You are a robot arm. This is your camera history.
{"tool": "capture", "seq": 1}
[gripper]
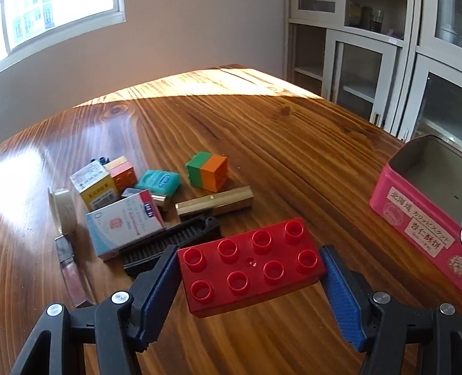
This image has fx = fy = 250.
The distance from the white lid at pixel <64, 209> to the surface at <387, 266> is 33.7cm.
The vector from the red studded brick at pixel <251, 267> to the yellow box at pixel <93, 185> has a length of 22.3cm.
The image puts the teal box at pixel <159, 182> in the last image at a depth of 28.5cm.
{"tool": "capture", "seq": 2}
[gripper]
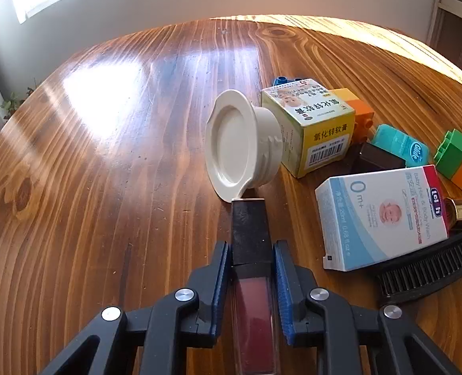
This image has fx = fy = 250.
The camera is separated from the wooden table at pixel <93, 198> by 16.9cm.
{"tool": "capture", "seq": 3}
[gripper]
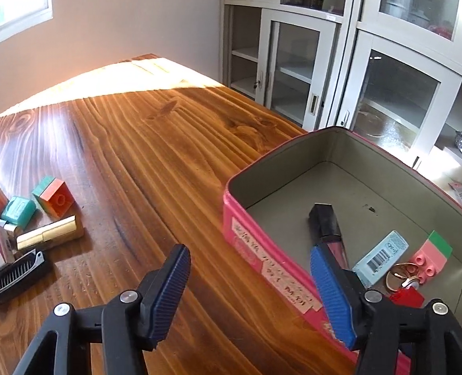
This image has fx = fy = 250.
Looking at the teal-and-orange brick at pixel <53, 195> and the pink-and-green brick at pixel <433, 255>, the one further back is the teal-and-orange brick.
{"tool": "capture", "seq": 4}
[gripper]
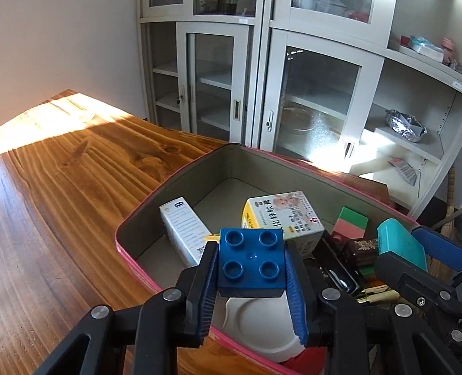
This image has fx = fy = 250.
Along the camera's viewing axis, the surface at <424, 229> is 13.8cm out.
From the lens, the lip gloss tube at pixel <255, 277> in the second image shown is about 10.4cm away.
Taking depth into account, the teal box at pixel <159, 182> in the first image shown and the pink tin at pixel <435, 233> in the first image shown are 31.1cm apart.
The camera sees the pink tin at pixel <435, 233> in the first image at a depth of 17.5cm.
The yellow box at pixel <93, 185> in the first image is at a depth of 24.8cm.
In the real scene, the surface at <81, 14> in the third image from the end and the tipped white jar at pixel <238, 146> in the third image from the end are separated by 129.3cm, point to point.
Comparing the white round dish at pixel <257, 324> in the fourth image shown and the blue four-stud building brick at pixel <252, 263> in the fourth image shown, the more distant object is the white round dish.
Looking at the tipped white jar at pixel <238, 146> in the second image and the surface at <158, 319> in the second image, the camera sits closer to the surface at <158, 319> in the second image.
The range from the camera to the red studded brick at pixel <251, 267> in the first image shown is 10.1cm.
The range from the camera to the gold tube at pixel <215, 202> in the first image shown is 25.0cm.
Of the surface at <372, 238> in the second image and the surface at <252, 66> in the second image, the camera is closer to the surface at <372, 238> in the second image.
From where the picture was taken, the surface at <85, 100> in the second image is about 28.4cm away.
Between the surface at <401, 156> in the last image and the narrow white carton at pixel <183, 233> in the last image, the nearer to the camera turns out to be the narrow white carton at pixel <183, 233> in the last image.
